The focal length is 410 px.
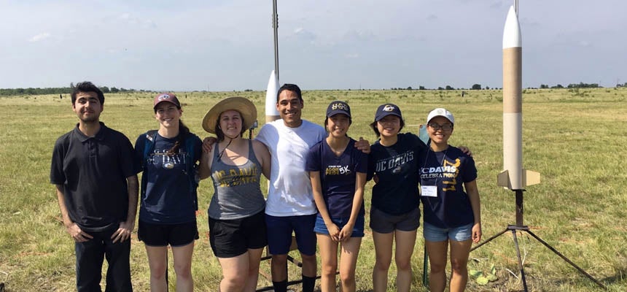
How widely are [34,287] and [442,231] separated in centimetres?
425

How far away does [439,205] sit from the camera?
10.9 feet

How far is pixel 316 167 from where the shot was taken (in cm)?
322

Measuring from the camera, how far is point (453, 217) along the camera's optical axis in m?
3.31

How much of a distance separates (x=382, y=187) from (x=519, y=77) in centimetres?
198

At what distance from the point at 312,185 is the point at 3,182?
29.6 ft

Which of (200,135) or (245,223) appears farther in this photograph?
(200,135)

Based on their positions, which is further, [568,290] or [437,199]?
[568,290]

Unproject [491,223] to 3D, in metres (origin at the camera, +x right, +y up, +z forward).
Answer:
(2.79, -1.20, 6.48)

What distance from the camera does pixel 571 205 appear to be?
7.25m

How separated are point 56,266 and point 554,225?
677 cm

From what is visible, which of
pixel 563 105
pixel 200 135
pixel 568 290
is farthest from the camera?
pixel 563 105

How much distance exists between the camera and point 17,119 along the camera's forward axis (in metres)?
26.1

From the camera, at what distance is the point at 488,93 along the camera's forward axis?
6862 centimetres

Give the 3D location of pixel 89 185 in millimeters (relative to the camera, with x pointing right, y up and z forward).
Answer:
(-1687, -299, 3119)

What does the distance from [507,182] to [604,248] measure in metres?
1.93

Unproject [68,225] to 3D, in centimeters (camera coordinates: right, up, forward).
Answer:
(-187, -61, 318)

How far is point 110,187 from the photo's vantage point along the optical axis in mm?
3176

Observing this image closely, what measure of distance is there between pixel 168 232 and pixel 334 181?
4.45 feet

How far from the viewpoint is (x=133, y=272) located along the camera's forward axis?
15.9 ft

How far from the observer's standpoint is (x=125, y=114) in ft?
96.1

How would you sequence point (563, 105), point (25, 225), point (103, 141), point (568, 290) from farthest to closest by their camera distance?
point (563, 105), point (25, 225), point (568, 290), point (103, 141)

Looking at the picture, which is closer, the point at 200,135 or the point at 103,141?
the point at 103,141
